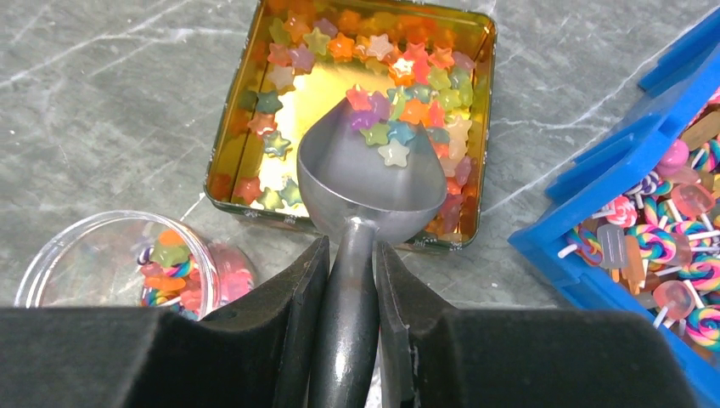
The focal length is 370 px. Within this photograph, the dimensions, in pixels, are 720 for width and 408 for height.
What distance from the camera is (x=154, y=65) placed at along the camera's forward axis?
301mm

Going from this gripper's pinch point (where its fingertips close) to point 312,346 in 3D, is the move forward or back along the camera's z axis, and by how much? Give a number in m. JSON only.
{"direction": "back", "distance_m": 0.041}

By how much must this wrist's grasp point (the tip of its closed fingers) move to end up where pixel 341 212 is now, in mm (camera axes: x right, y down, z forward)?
(-5, -14, 13)

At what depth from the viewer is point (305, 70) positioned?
0.975ft

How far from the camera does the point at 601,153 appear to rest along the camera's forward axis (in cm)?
21.2

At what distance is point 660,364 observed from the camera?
31 mm

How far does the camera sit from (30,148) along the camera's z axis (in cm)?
27.9

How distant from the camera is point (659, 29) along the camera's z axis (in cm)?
33.2

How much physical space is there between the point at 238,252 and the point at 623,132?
252 millimetres

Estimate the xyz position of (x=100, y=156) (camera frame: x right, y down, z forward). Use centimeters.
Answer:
(-20.4, -3.5, 28.0)

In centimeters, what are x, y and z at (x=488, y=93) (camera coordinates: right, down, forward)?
(8.5, -7.6, 25.7)

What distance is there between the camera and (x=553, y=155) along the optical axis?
0.296 m

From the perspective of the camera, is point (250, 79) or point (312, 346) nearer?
point (312, 346)

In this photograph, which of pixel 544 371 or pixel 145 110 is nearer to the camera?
pixel 544 371

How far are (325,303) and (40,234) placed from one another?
26.5 cm

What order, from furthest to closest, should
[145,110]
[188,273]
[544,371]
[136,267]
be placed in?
1. [145,110]
2. [136,267]
3. [188,273]
4. [544,371]

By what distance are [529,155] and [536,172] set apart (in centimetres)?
1.5

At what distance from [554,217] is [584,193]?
22mm

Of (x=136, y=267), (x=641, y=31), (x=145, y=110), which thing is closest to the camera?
(x=136, y=267)

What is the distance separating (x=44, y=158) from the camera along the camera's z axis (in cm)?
27.7

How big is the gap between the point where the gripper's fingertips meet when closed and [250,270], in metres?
0.129

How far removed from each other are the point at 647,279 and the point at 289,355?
24.3 centimetres

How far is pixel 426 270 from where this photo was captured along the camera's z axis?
0.882 feet

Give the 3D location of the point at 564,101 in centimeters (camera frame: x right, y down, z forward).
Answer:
(16.7, -8.5, 30.9)

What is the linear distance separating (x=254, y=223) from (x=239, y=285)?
51 millimetres

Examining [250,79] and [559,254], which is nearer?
[559,254]

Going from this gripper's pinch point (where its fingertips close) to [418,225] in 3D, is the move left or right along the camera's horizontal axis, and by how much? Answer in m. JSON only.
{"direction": "right", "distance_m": 0.030}
